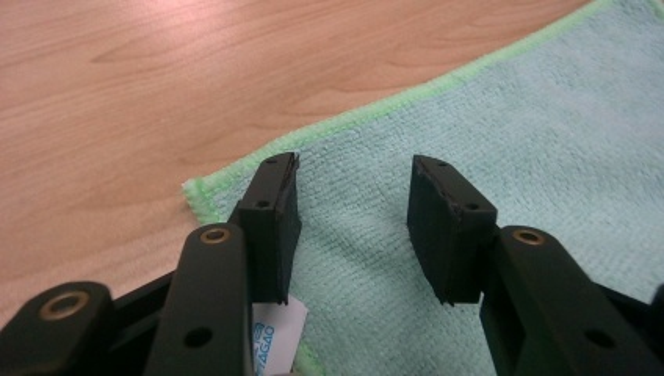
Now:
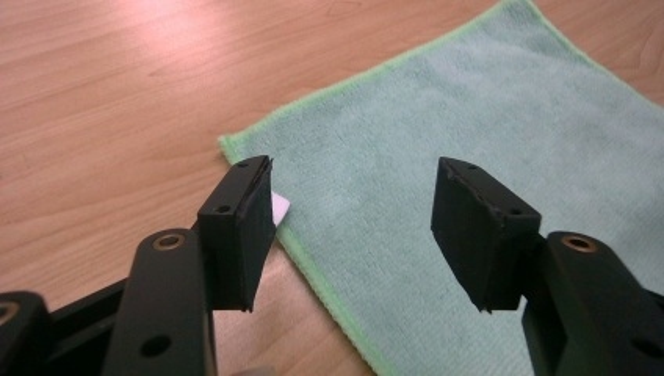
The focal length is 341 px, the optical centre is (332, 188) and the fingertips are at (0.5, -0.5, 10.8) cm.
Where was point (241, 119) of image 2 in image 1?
[232, 140]
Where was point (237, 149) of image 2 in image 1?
[214, 201]
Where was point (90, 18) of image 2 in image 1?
out of view
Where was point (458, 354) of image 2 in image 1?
out of view
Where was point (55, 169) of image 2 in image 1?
out of view
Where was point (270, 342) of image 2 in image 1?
out of view
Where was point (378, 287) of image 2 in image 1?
out of view
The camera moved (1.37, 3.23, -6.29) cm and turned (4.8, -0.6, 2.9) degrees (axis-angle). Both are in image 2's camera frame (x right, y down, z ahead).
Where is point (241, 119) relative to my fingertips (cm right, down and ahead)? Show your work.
Match in image 1: (232, 140)
Lens distortion: small
With the camera's turn undone = (232, 140) rotated by (-4.8, 0.6, -2.9) degrees = (235, 174)
Shift in y = 174 - 119 = 55 px
Pixels from centre = 174 - 188 = -14 px
Depth = (focal length * move down - pixels from centre * move ahead) / shift = (341 * 3.23 - (-14) * (-6.29)) / 55 = (1101.43 - 88.06) / 55 = 1013.37 / 55 = 18.4 cm
Right of the camera = (x - centre x) * depth / focal length = (241 - 332) * 18.4 / 341 = -4.9 cm
Down from the camera = (y - centre y) * depth / focal length = (119 - 188) * 18.4 / 341 = -3.7 cm
From the fingertips = (right, down, depth) - fingertips = (-4.9, -3.7, 18.4) - (0.5, -0.5, 10.8) = (-5.4, -3.2, 7.6) cm
Between the fingers? no
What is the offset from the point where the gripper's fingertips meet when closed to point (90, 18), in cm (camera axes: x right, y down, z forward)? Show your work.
Match in image 1: out of view, so can't triangulate
Depth ~ 21.3 cm
Right of the camera ~ -15.3 cm
Down from the camera ~ -10.8 cm
From the fingertips = (right, down, depth) - fingertips = (-15.3, -10.8, 21.3) - (0.5, -0.5, 10.8) = (-15.8, -10.3, 10.5) cm
Between the fingers? no
